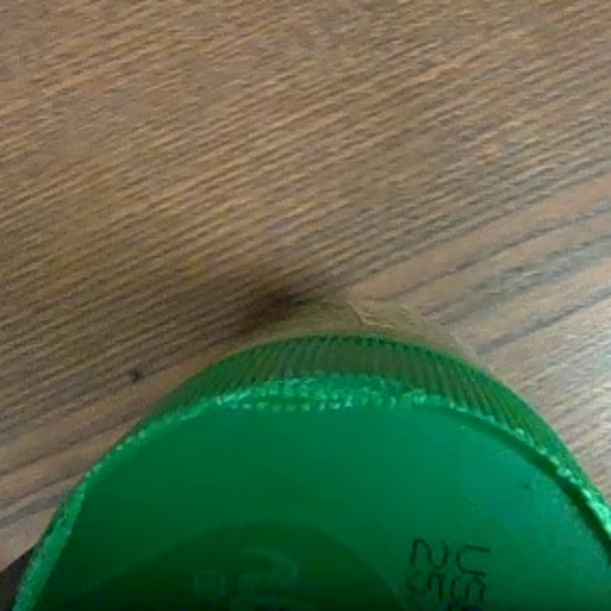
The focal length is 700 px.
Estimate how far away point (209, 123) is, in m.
0.16
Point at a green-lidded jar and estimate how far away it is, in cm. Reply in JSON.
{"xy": [340, 543], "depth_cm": 6.5}
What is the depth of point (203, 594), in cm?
6.7
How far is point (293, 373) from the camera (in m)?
0.07
